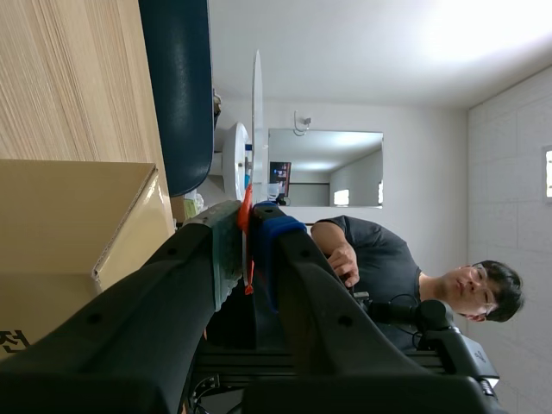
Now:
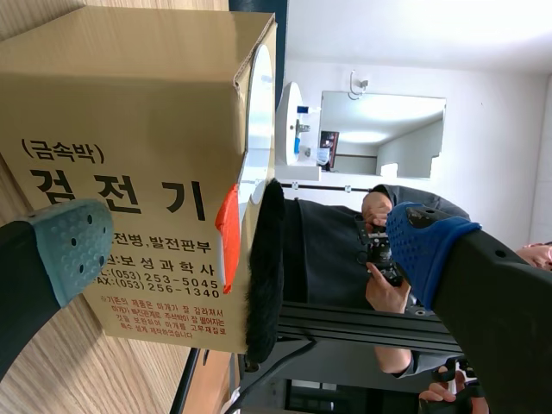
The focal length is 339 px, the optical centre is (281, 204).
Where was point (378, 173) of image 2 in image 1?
[331, 201]
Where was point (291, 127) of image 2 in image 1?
[240, 164]
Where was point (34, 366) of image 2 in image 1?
out of view
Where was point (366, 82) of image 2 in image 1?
[309, 119]
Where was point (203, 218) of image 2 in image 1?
hidden
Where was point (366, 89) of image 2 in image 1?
[309, 126]
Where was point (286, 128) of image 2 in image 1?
[235, 166]
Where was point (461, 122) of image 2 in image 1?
[398, 153]
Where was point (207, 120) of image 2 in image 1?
[75, 298]
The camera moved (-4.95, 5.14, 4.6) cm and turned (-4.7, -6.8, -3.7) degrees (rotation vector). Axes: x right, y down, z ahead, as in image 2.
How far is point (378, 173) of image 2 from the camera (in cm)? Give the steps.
In image 1: (331, 201)
Lens distortion: small
With the camera's turn undone = (331, 201) rotated by (4.7, 6.8, 3.7) degrees = (374, 177)
Parallax in x = 374 - 378 = -4 px, too small to triangulate
Depth ≈ 276.4 cm
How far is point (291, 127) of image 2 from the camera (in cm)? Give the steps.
In image 1: (240, 164)
Lens distortion: small
With the camera's turn undone = (240, 164) rotated by (4.7, 6.8, 3.7) degrees = (284, 135)
Parallax in y = 135 - 127 = 8 px, too small to triangulate
Depth ≈ 230.8 cm
